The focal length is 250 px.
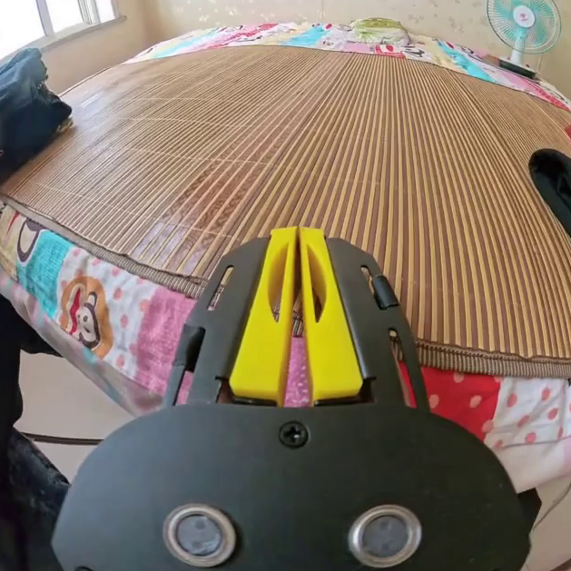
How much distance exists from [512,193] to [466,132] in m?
0.146

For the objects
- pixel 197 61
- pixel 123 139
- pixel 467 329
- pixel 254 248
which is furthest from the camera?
pixel 197 61

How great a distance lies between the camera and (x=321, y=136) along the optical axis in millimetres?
280

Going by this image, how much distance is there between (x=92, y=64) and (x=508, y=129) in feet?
7.477

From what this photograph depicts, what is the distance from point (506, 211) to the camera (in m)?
0.198

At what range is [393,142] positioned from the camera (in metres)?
0.266

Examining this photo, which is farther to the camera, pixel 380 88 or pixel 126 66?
pixel 126 66

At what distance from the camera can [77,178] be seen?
277mm

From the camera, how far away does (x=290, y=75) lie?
44.2 cm

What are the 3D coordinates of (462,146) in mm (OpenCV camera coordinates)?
(249, -182, 262)

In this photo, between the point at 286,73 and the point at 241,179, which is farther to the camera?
the point at 286,73

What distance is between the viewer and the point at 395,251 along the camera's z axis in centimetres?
18.4

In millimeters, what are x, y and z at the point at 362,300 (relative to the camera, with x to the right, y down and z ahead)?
(26, 6, 84)

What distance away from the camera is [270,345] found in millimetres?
74

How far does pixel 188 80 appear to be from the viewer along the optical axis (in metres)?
0.471

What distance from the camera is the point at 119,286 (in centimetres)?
18.4

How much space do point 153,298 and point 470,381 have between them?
227 mm

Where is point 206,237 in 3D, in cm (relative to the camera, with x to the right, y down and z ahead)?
(-6.7, -3.9, 20.3)

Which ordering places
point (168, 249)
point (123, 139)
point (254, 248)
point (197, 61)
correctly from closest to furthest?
1. point (254, 248)
2. point (168, 249)
3. point (123, 139)
4. point (197, 61)

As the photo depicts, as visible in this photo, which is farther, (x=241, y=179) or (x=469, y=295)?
(x=241, y=179)

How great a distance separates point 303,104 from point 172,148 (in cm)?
22.2

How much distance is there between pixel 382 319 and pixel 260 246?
0.058m

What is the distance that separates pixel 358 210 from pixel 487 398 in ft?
0.587
